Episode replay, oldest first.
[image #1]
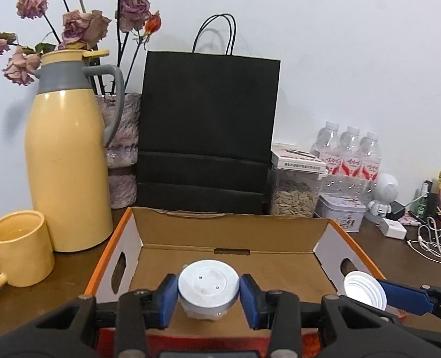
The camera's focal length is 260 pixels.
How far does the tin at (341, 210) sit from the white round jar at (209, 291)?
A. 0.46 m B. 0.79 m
A
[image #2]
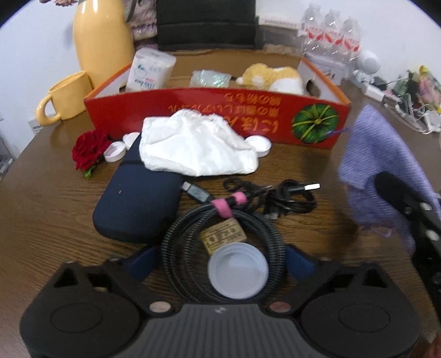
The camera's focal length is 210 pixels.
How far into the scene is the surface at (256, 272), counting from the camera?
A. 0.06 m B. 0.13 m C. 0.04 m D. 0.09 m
B
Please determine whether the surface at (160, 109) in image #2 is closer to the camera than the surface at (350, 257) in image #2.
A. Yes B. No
B
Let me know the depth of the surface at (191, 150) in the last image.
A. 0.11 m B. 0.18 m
B
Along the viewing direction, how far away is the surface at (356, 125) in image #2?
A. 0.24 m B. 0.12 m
B
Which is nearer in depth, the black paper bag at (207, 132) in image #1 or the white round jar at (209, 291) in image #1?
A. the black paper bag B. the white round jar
B
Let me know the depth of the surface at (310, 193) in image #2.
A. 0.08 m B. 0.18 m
B
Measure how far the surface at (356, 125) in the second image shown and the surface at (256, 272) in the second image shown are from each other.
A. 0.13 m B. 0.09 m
A
